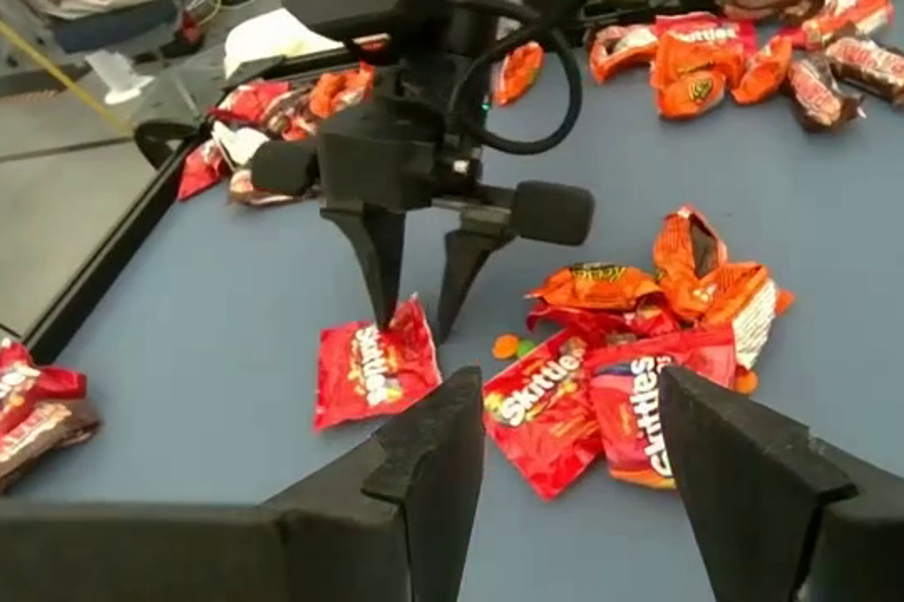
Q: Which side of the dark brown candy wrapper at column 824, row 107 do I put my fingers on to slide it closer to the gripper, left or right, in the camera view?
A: right
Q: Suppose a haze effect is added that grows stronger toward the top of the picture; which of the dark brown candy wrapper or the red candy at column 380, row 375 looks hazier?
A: the dark brown candy wrapper
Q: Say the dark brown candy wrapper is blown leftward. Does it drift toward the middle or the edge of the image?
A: the middle
